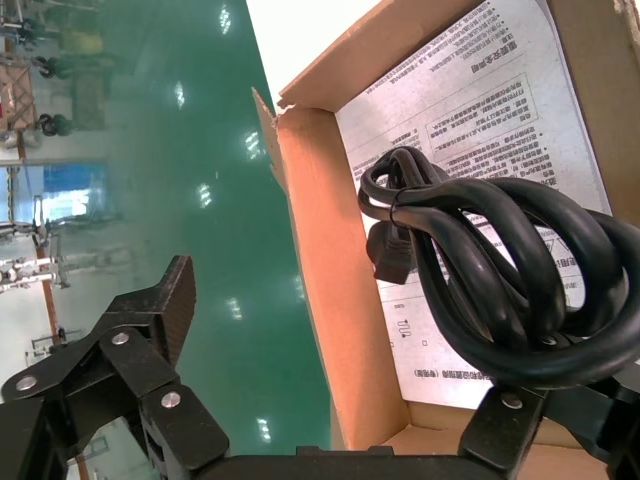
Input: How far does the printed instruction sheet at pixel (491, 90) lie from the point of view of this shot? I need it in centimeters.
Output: It's about 21.7 centimeters away.
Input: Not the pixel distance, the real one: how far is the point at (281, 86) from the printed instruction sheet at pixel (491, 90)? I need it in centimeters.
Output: Roughly 17.0 centimeters in a straight line.
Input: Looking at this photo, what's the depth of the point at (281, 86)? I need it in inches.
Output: It's roughly 13.2 inches from the lens.
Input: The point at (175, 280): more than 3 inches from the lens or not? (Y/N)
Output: Y
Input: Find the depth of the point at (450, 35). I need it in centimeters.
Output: Looks like 22.7 centimeters.
